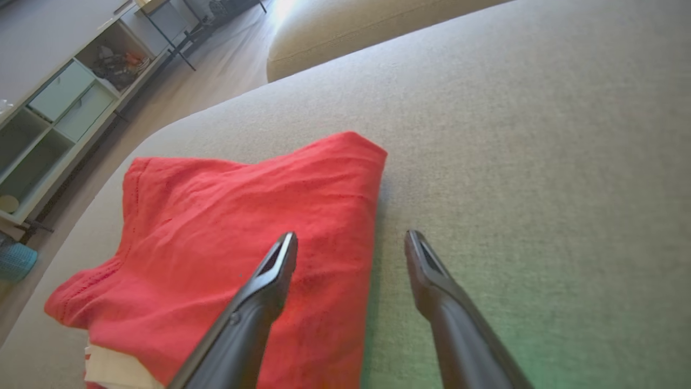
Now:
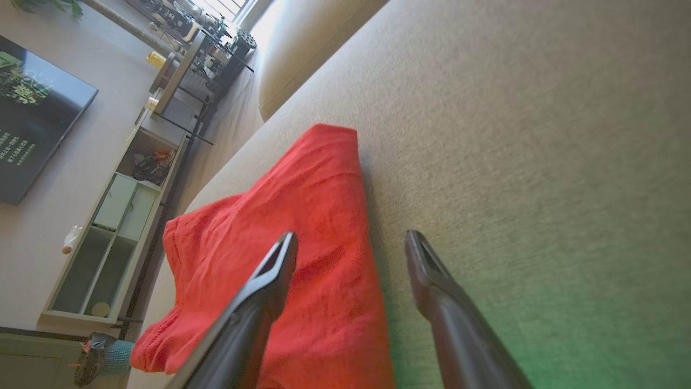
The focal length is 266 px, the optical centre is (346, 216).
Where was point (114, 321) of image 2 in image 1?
[20, 221]
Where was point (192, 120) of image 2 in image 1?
[180, 35]
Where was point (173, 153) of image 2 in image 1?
[147, 62]
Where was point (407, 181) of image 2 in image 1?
[426, 230]
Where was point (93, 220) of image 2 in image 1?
[28, 102]
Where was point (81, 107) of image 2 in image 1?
out of view
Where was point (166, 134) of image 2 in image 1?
[145, 38]
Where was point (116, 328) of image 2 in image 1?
[20, 229]
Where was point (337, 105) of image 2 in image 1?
[368, 109]
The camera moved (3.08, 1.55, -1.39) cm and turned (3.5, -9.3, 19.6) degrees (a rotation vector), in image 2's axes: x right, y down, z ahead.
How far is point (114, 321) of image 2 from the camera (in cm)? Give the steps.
Same point in image 1: (20, 221)
Lens distortion: too large to triangulate
Depth ~ 161.3 cm
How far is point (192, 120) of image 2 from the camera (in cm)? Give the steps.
Same point in image 1: (180, 35)
Lens distortion: small
With the camera's turn undone = (180, 35) rotated by (-3.5, 9.3, -19.6) degrees = (197, 123)
Shift in x = 197 - 192 = 5 px, too small to triangulate
Depth ~ 256.6 cm
